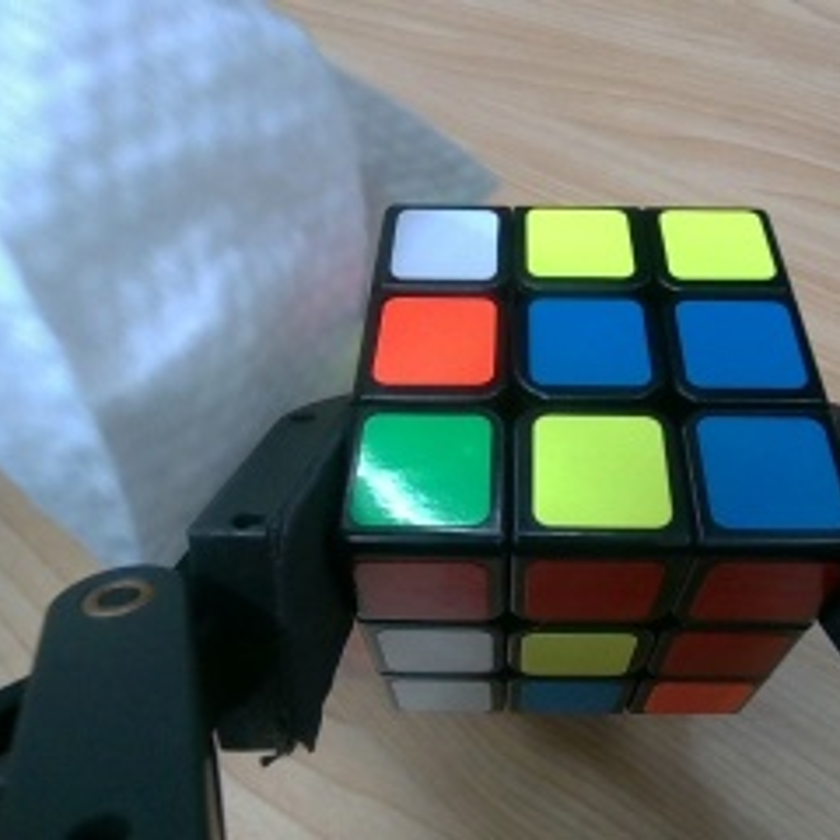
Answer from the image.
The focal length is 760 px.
What's the camera depth reading for the puzzle cube @ 600,526?
Answer:
2.7 inches.
How wide do my fingers need to spread to hold the puzzle cube @ 600,526?
Answer:
1.9 inches.
